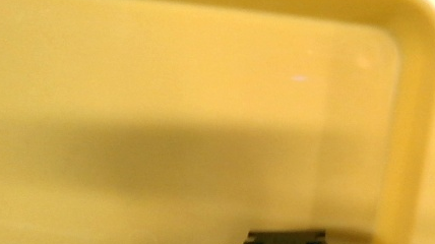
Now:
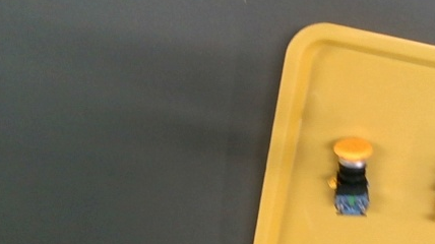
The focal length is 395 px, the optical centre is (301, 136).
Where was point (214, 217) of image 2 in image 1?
out of view
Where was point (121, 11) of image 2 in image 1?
out of view
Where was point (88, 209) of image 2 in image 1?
out of view
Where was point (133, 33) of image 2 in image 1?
out of view
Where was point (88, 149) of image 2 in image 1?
out of view
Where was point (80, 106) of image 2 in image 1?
out of view
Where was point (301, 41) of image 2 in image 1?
out of view
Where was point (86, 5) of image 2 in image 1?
out of view
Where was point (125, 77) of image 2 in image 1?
out of view
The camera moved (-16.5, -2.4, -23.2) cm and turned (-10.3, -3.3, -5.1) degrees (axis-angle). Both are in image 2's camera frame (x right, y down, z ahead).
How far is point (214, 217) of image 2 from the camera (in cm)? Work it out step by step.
Match in image 1: out of view, so can't triangulate
Depth by eye ≈ 47.9 cm
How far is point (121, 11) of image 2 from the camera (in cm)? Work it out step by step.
Match in image 1: out of view, so can't triangulate
Depth by eye ≈ 40.5 cm
